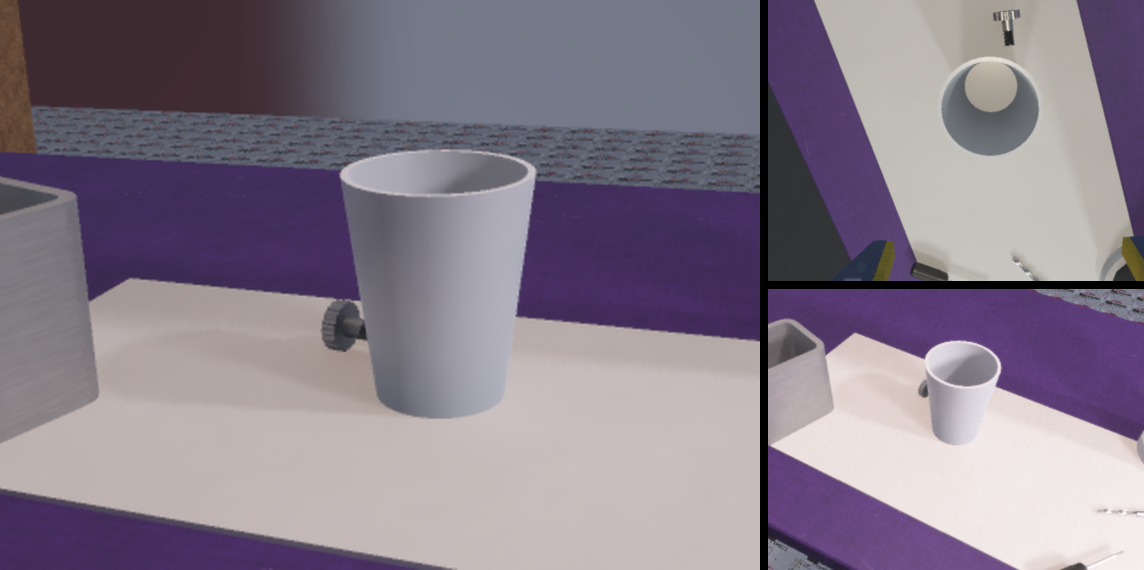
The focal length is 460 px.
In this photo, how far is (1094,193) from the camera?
45.9 cm

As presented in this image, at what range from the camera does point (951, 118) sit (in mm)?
369

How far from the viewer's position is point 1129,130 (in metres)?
0.439

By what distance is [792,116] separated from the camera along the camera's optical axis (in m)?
0.462

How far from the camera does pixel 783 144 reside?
1047 millimetres

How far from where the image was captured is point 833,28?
1.412 ft

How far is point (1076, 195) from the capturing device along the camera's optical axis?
0.461 metres

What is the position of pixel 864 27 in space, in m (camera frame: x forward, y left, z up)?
(0.428, 0.083, 0.104)

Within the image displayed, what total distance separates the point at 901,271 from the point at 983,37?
0.866 feet

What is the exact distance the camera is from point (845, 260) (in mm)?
1162

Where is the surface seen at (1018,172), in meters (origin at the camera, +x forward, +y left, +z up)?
(0.458, -0.064, -0.032)

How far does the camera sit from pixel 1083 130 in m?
0.440

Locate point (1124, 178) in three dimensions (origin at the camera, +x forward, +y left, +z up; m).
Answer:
(0.454, -0.171, -0.038)

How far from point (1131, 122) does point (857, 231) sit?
30.3 centimetres
